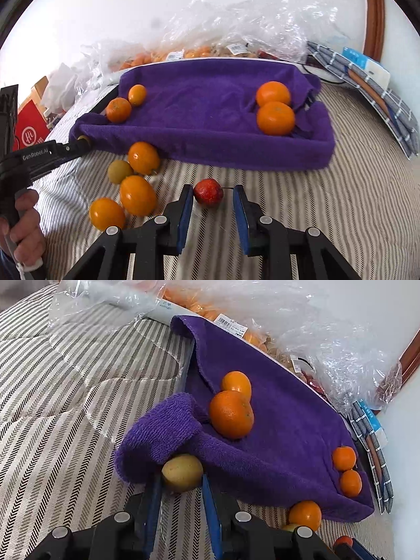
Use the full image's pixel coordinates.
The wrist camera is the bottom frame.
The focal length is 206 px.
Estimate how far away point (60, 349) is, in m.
0.163
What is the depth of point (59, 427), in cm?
12.1
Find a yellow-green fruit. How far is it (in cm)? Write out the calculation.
Pixel: (183, 472)
Edges: (177, 455), (188, 490)
Apparent span = √((188 − 177)² + (490 − 455)²) = 37 px
Real span ≈ 2.2 cm
Depth = focal length × real span ÷ apparent span = 206 × 2.2 ÷ 37 = 12.2 cm
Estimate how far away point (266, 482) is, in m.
0.134
